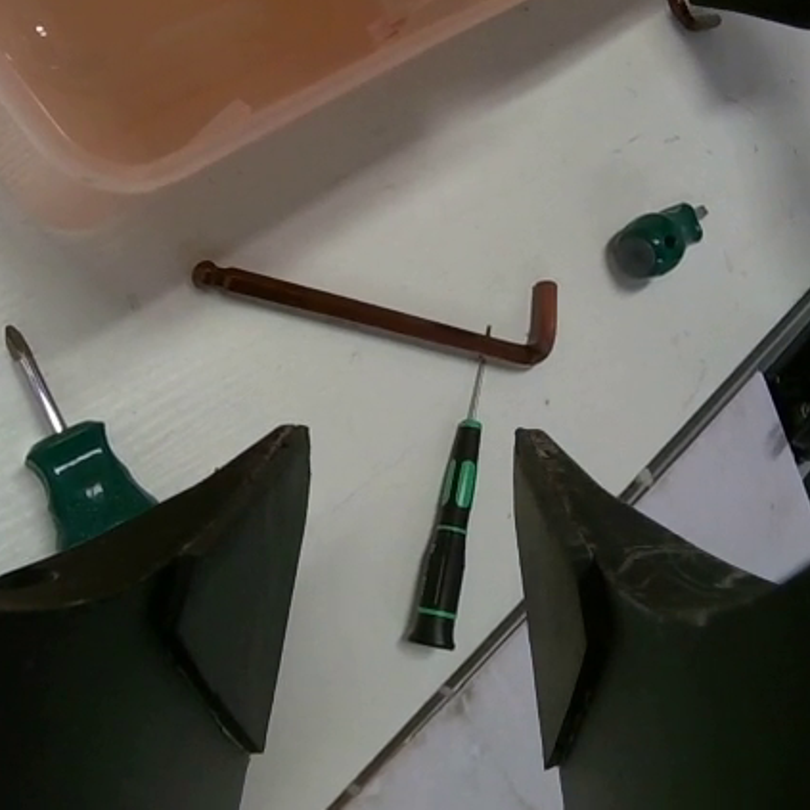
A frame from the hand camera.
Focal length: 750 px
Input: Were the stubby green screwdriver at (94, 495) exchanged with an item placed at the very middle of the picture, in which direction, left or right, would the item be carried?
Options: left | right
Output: left
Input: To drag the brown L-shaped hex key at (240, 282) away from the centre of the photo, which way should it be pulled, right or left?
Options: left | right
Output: left
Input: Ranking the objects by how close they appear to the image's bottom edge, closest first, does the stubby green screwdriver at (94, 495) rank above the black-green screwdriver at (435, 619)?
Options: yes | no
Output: no
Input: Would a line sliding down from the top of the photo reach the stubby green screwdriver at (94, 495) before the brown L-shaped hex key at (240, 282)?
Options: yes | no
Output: no
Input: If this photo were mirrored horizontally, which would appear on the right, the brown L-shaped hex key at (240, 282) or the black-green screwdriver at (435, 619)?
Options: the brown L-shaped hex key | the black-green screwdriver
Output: the brown L-shaped hex key
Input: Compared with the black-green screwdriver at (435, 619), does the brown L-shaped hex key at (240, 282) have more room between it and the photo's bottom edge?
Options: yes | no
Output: yes
